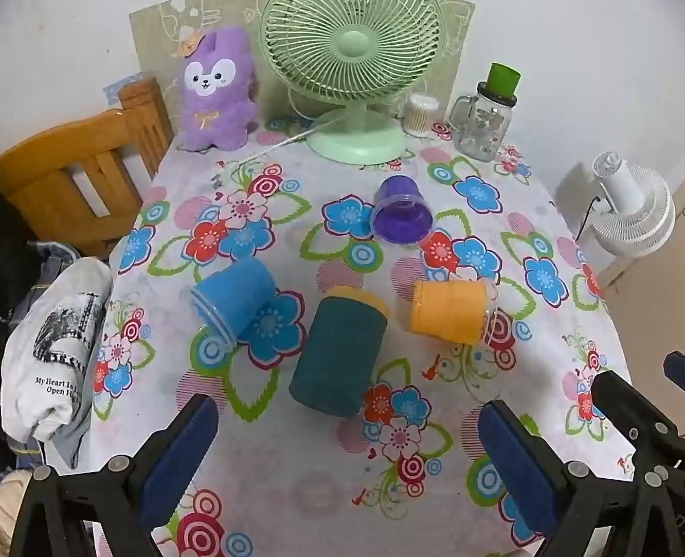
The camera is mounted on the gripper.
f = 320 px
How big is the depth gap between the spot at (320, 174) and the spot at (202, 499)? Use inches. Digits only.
9.7

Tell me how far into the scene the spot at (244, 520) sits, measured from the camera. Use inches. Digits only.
8.5

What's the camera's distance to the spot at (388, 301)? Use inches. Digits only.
13.8

